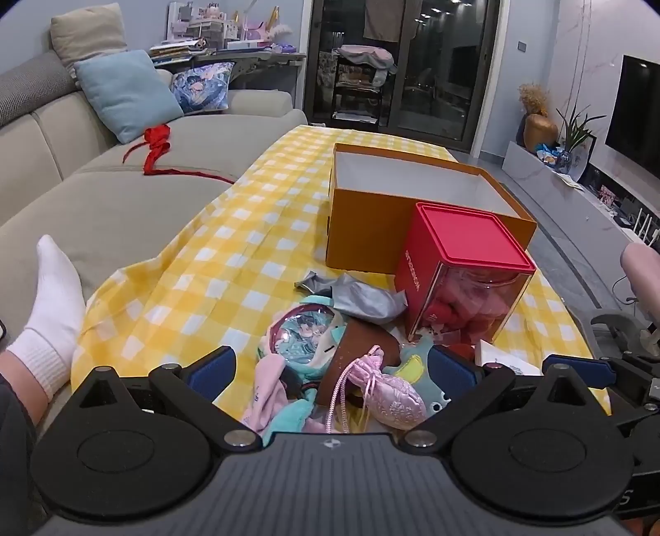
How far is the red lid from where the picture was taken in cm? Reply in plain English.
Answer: Roughly 30.8 centimeters from the viewpoint.
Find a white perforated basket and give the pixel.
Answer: This photo doesn't show any white perforated basket.
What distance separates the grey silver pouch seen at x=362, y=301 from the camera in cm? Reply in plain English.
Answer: Estimated at 31.5 centimeters.
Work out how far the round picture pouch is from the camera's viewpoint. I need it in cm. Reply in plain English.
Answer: 30.0 centimeters, roughly.
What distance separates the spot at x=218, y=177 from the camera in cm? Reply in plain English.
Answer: It's 68.0 centimeters away.
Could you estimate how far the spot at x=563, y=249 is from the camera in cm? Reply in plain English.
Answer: I'd estimate 140.6 centimeters.
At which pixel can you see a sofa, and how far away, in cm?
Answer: x=103, y=198, 52.3 centimeters
